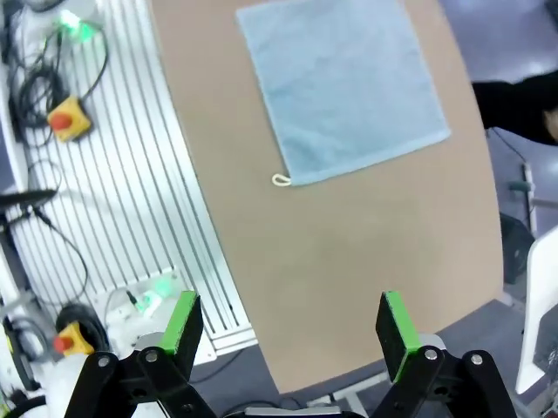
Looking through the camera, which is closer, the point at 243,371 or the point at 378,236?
the point at 378,236

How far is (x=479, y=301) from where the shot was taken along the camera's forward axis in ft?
2.090

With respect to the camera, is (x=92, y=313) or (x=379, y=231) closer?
(x=379, y=231)

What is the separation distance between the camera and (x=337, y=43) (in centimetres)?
51.4

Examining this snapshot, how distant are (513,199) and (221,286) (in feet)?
6.308

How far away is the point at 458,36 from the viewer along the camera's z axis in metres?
1.463

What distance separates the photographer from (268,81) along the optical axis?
0.508 metres

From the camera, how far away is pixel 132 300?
1.980 ft

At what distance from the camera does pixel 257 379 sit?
61.53 inches

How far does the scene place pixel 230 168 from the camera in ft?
1.703

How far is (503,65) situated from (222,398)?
2.685 metres

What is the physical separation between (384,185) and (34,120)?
79.4 centimetres

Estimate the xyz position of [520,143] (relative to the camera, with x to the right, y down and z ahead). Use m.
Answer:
(1.558, -0.472, 1.603)

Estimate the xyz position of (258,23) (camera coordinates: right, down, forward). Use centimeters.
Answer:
(-4.0, -34.2, 49.2)

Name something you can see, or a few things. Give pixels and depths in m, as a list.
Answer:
- towel (344, 83): 0.525 m

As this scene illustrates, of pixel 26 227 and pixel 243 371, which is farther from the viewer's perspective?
pixel 243 371

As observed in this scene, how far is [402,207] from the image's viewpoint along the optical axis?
570 mm

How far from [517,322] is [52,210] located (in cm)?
274.6
